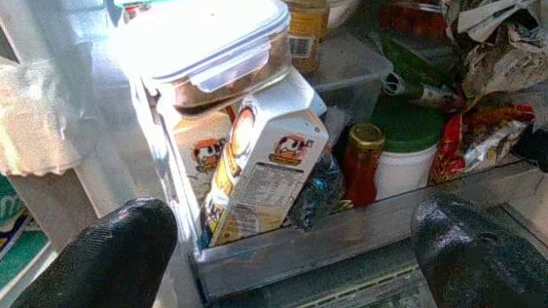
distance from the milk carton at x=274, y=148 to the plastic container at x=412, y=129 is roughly 17.1 centimetres
